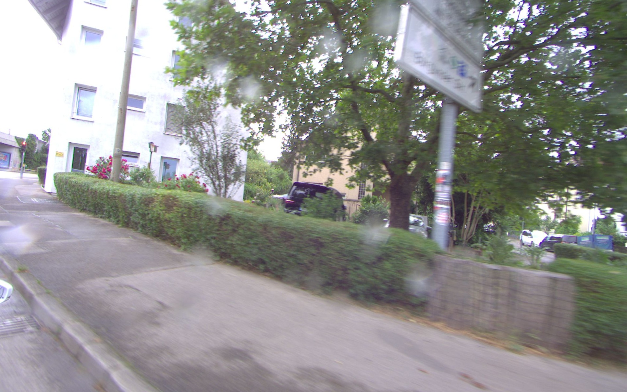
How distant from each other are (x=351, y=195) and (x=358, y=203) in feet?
2.94

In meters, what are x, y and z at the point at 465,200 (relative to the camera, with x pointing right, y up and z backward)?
(10.03, 0.29, -21.42)

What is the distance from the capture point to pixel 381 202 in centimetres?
2971

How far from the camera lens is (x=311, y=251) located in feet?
15.3

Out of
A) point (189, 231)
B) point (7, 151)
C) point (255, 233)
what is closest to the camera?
point (255, 233)

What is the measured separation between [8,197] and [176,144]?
276 inches

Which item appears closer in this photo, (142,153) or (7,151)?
(142,153)

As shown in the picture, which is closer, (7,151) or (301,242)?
(301,242)

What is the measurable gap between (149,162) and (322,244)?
48.5 feet

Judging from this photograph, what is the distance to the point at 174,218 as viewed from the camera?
650 centimetres

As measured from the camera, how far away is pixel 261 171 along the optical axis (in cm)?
4340

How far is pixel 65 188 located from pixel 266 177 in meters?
34.7

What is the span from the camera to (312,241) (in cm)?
471

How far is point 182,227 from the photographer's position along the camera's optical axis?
6437 millimetres

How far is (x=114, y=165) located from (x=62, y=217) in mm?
2527

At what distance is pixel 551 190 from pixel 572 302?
4029 mm

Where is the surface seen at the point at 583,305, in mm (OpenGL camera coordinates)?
(2946, -1068, -3536)

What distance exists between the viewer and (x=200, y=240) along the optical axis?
20.4 feet

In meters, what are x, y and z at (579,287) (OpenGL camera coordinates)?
(3.02, -0.91, -3.69)

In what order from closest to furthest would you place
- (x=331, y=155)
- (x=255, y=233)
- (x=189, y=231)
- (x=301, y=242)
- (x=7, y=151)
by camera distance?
1. (x=301, y=242)
2. (x=255, y=233)
3. (x=189, y=231)
4. (x=331, y=155)
5. (x=7, y=151)

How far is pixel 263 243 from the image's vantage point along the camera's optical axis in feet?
16.9

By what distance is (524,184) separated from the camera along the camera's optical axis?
6180 mm

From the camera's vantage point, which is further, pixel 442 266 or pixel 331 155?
pixel 331 155
